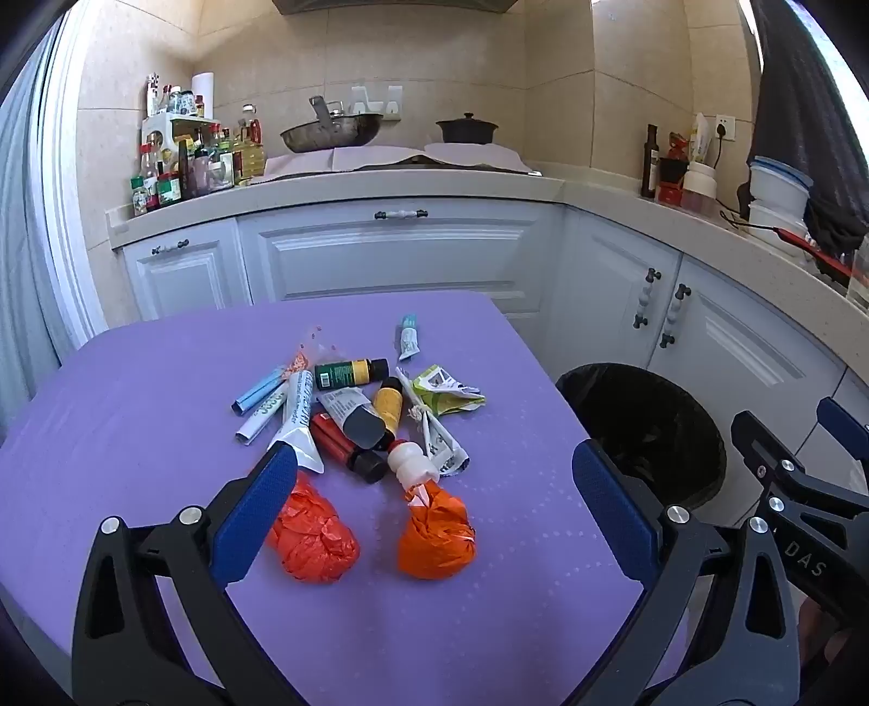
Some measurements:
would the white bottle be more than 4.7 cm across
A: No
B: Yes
A
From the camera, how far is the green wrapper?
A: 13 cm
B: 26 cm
B
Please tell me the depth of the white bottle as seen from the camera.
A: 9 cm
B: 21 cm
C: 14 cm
B
